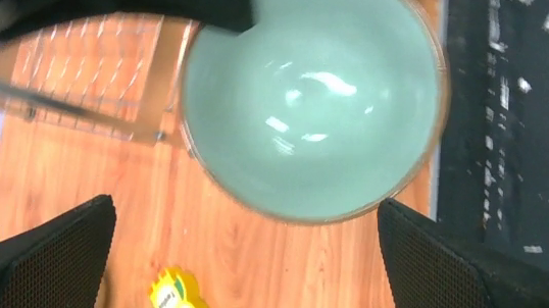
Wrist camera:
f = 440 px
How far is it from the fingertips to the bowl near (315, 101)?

9.8 centimeters

